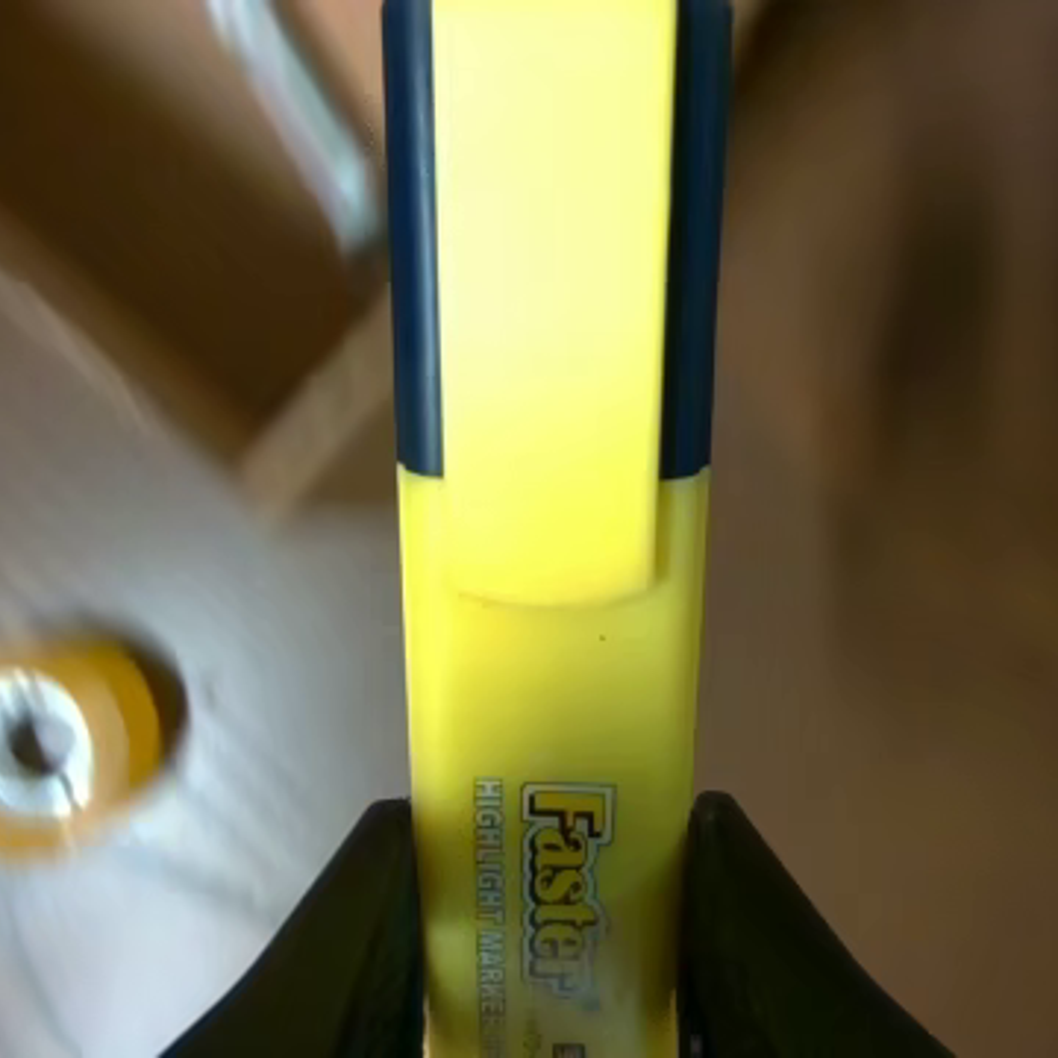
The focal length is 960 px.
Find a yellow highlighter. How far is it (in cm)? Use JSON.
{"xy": [556, 92], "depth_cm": 6.0}
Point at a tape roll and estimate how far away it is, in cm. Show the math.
Location: (39, 736)
Endpoints: (27, 651), (56, 855)
Size in pixels = √((56 - 27)² + (855 - 651)²) = 206 px
Actual size ≈ 5.4 cm
Distance from the camera = focal length × actual size / size in pixels = 960 × 5.4 / 206 = 25.2 cm
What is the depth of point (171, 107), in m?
0.253
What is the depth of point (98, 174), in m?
0.253
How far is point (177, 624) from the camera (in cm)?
25.5
